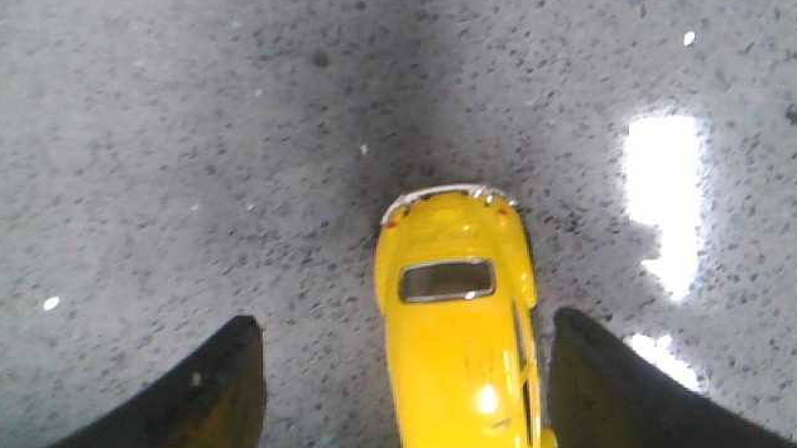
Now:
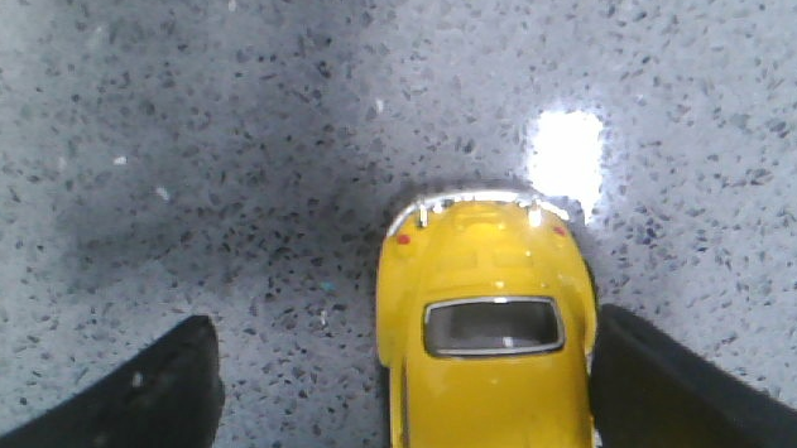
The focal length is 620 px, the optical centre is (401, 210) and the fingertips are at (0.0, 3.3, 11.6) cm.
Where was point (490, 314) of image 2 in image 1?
[445, 272]
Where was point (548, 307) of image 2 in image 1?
[486, 264]
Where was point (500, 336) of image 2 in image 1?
[451, 287]
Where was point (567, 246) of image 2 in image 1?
[508, 223]
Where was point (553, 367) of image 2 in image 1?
[484, 308]
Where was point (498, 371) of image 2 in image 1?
[447, 312]
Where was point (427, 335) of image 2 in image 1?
[401, 288]
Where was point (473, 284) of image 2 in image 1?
[434, 251]
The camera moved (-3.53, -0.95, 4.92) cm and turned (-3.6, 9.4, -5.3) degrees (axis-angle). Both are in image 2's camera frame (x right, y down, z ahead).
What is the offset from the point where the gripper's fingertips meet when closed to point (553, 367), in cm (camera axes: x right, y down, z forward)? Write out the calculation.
Match in image 1: (484, 308)
Lens distortion: small
Corrected for the turn = (484, 308) rotated by (3.6, -9.4, 5.3) degrees = (374, 270)
Shift in x = 374 - 553 = -179 px
Pixels from centre = 374 - 401 = -27 px
Depth = (focal length * move right - pixels from centre * move ahead) / shift = (620 * (-3.53) - (-27) * 4.92) / (-179) = (-2188.6 - (-132.84)) / (-179) = -2055.76 / (-179) = 11.5 cm
Right of the camera = (x - centre x) * depth / focal length = (553 - 401) * 11.5 / 620 = 2.8 cm
Down from the camera = (y - centre y) * depth / focal length = (367 - 210) * 11.5 / 620 = 2.9 cm
From the fingertips = (right, down, depth) - fingertips = (2.8, 2.9, 11.5) - (0.0, 3.3, 11.6) = (2.8, -0.4, -0.1) cm
Is that point where the fingertips would close? maybe
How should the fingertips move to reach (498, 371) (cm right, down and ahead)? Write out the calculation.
Match in image 1: (447, 312)
Lens distortion: small
Corrected for the turn = (447, 312) rotated by (3.6, -9.4, 5.3) degrees = (337, 272)
Shift in x = 337 - 498 = -161 px
Pixels from centre = 337 - 401 = -64 px
Depth = (focal length * move right - pixels from centre * move ahead) / shift = (620 * (-3.53) - (-64) * 4.92) / (-161) = (-2188.6 - (-314.88)) / (-161) = -1873.72 / (-161) = 11.6 cm
Right of the camera = (x - centre x) * depth / focal length = (498 - 401) * 11.6 / 620 = 1.8 cm
Down from the camera = (y - centre y) * depth / focal length = (371 - 210) * 11.6 / 620 = 3.0 cm
From the fingertips = (right, down, depth) - fingertips = (1.8, 3.0, 11.6) - (0.0, 3.3, 11.6) = (1.8, -0.3, 0.0) cm
Is that point where the fingertips would close? yes
